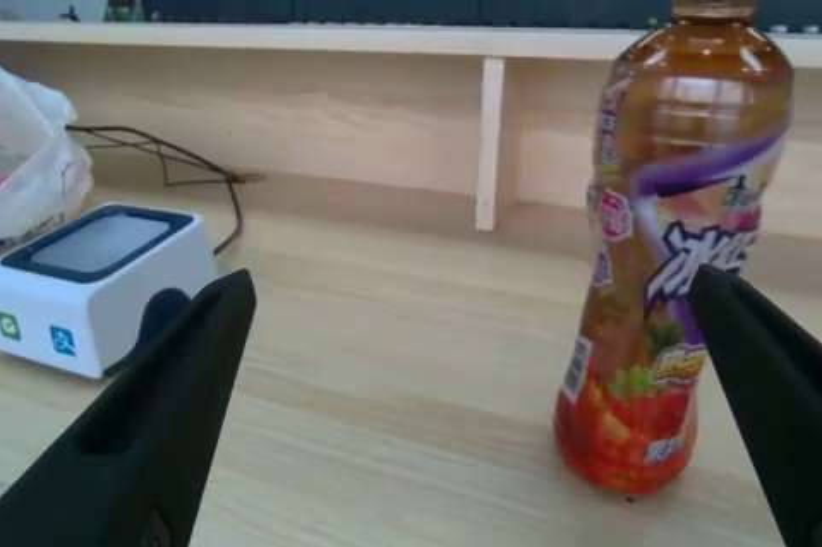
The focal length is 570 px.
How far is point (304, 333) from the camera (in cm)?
39.4
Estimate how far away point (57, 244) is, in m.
0.373
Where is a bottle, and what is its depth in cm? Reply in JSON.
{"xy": [695, 103], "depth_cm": 17.4}
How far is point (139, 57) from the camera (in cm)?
75.4
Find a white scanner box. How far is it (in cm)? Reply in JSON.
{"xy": [81, 294], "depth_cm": 31.8}
